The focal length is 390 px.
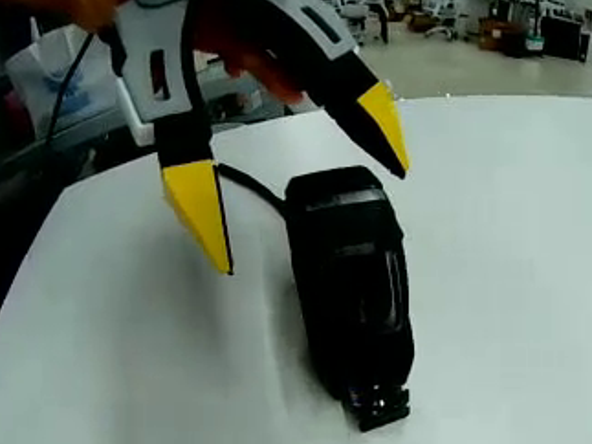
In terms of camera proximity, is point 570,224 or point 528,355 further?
point 570,224

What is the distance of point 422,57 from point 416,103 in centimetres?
364.6

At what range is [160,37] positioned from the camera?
0.497 feet

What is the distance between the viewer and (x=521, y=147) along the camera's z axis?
34.4 cm

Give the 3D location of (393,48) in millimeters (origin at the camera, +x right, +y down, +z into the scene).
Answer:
(996, -1987, 3966)

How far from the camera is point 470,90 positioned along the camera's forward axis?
2.68 meters

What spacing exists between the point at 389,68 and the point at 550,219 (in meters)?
3.40

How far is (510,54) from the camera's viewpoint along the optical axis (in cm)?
365.7

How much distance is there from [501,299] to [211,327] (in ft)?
0.56

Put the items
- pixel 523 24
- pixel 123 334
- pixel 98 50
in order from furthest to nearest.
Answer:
pixel 523 24
pixel 98 50
pixel 123 334

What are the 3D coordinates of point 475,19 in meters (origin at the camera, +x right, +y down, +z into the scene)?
(2.073, -2.665, 4.029)

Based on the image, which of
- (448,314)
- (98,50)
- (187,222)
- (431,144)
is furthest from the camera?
(98,50)

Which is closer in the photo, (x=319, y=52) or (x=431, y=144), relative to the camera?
(x=319, y=52)

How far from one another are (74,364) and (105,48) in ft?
2.79

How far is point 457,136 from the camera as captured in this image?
370mm

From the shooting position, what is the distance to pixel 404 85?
2863mm

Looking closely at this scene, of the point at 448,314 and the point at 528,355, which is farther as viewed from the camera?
the point at 448,314

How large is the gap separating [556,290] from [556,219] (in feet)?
0.26

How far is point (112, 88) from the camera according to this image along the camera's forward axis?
849 mm

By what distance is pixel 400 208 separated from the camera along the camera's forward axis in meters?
0.28

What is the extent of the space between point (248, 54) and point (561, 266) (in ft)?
0.75

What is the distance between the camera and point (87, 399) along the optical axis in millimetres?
191

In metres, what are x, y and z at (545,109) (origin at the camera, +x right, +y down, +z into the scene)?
(0.323, -0.169, 0.431)
